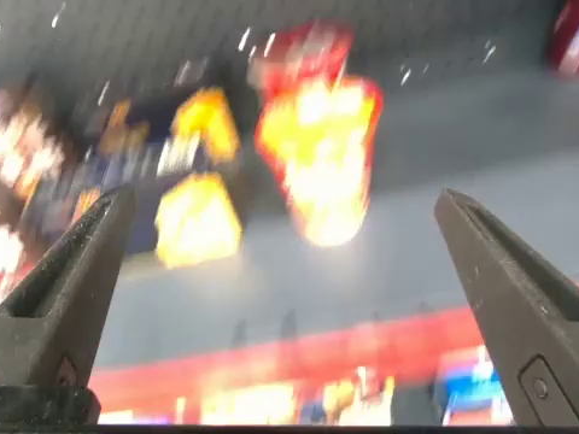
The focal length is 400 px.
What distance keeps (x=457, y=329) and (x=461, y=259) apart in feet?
0.686

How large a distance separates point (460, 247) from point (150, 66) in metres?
0.397

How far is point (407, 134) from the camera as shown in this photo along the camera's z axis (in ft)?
1.421

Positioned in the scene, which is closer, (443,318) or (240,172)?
(443,318)

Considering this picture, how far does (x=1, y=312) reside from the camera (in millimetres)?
68

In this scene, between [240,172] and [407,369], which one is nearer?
[407,369]

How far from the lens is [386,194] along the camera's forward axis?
38.0cm

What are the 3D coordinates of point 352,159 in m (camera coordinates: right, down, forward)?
(0.045, -0.041, 0.287)

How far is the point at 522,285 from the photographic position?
82mm

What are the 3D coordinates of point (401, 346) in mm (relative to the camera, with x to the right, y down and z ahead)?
(79, 92, 285)

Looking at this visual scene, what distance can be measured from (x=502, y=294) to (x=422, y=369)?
0.223 metres

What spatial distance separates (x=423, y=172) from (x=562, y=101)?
16.9cm

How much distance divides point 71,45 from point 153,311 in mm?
278

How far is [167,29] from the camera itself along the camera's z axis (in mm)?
386

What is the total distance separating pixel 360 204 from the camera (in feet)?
1.104

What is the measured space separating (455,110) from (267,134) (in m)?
0.253

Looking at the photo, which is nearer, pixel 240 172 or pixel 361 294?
pixel 361 294

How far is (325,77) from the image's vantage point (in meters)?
0.360

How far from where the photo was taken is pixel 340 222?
1.116 feet

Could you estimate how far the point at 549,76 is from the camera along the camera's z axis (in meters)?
0.454

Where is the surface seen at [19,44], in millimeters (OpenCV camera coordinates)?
(-267, -172, 367)
